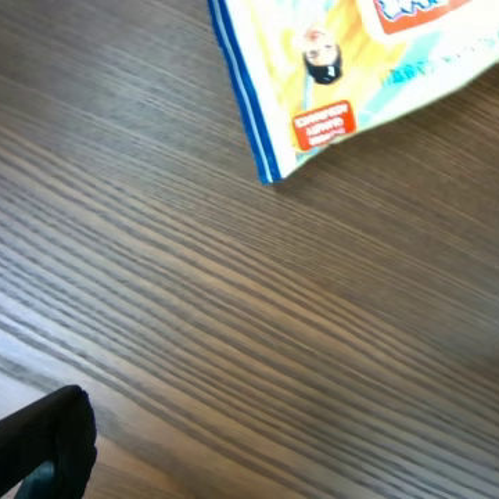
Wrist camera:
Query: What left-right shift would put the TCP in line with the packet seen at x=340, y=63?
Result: right by 10 mm
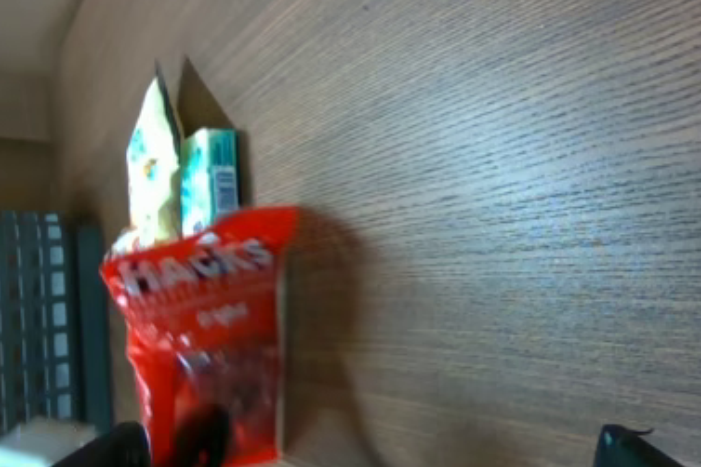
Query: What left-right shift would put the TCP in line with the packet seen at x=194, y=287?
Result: left by 97 mm
